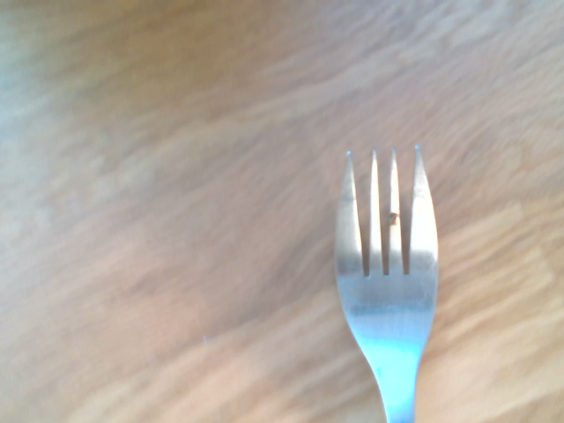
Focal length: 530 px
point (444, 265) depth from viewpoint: 0.154m
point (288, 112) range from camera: 0.160m
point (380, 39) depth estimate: 0.162m
